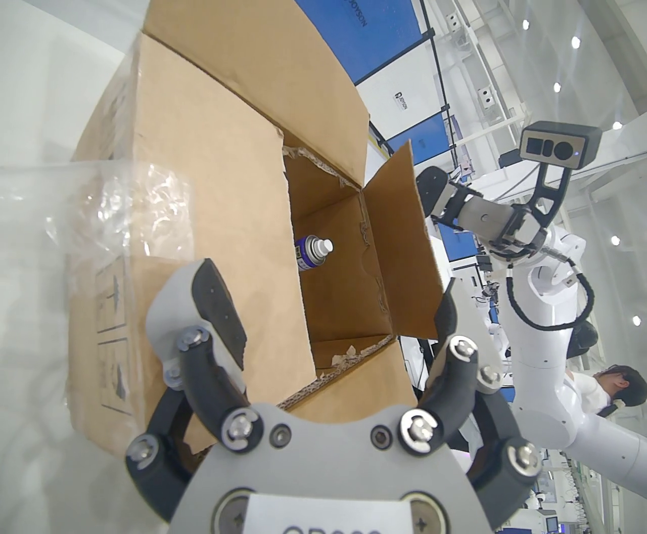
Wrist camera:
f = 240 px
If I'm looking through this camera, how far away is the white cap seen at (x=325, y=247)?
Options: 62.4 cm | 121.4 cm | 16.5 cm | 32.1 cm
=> 32.1 cm
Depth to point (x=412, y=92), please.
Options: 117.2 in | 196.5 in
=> 117.2 in
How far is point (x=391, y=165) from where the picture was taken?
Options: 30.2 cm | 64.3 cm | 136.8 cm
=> 30.2 cm
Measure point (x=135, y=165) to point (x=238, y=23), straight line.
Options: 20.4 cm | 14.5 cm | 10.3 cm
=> 14.5 cm
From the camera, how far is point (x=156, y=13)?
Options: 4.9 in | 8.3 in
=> 4.9 in
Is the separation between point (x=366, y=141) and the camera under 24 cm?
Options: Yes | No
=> No
